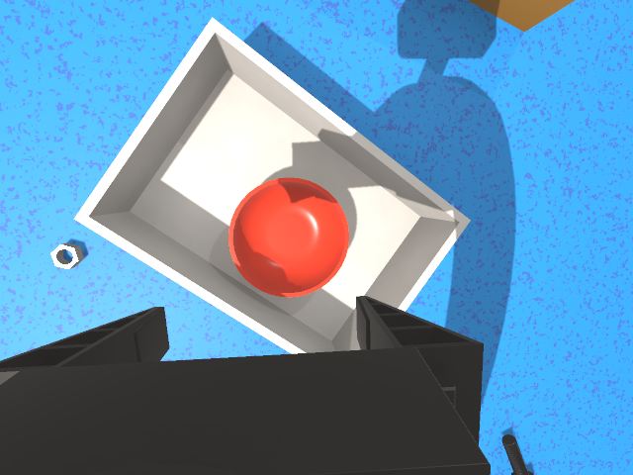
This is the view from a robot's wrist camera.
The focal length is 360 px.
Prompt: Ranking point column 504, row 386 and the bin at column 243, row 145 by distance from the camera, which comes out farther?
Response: Point column 504, row 386

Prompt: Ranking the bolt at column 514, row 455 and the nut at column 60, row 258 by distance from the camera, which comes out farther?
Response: The bolt

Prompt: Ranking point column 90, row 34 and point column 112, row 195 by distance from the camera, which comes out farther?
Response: Point column 90, row 34

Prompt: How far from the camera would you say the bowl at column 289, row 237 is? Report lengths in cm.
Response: 27.3 centimetres

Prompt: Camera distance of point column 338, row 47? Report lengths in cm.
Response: 26.7 centimetres

